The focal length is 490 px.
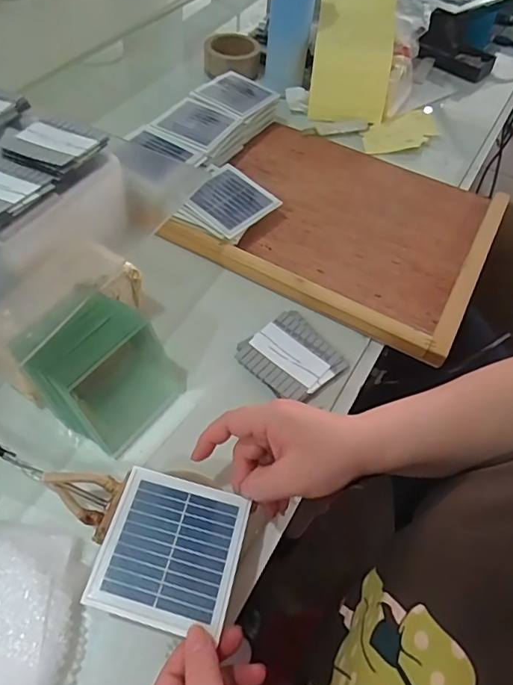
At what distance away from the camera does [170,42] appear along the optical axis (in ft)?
3.362

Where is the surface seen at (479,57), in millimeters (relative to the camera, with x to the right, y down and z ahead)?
(418, -536, 894)

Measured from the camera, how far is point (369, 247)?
59.5cm

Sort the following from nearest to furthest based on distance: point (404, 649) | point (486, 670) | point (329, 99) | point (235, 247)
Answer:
point (486, 670) < point (404, 649) < point (235, 247) < point (329, 99)

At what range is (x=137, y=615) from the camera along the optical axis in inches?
13.27

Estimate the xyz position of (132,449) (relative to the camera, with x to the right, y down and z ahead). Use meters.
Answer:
(-0.111, 0.094, 0.439)

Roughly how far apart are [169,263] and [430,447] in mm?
348

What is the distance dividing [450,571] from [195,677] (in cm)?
16.1

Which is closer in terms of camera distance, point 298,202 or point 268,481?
point 268,481

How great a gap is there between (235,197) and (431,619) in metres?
0.461

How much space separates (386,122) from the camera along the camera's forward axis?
758mm

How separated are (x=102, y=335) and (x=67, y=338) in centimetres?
2.8

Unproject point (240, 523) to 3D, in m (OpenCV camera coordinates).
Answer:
(-0.012, 0.131, 0.371)

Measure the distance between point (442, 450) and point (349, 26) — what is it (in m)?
0.697

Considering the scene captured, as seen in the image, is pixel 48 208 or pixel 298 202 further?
pixel 298 202

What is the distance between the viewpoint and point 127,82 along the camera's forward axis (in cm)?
84.2

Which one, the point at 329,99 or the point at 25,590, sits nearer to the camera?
the point at 25,590

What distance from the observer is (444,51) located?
2.929 feet

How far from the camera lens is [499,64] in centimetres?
90.6

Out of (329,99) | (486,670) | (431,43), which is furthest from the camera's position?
(431,43)

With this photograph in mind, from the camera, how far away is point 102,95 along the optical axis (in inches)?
33.10

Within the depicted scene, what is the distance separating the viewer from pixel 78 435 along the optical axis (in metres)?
0.441

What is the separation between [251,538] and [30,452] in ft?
0.674
